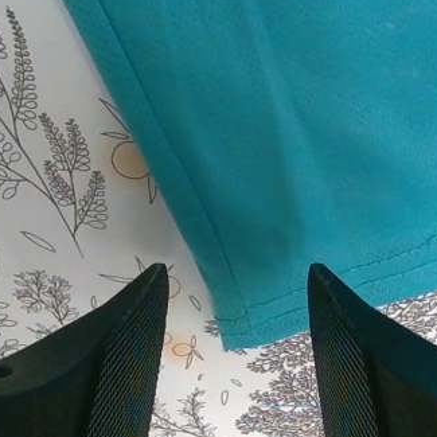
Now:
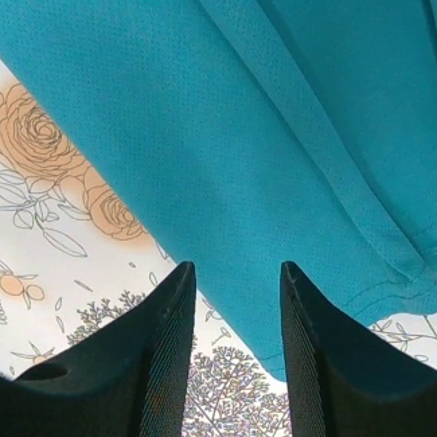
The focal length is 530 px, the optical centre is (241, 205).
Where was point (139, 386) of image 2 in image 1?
on the gripper
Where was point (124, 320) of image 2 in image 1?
on the gripper
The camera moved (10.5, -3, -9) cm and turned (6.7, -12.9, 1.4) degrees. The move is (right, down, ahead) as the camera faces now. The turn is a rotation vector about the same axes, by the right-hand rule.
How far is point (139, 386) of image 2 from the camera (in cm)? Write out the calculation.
Match in image 1: it moves with the camera, so can't triangulate
Depth ≈ 7.1 cm
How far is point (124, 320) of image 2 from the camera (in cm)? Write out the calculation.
Match in image 1: it moves with the camera, so can't triangulate
Depth ≈ 10.1 cm
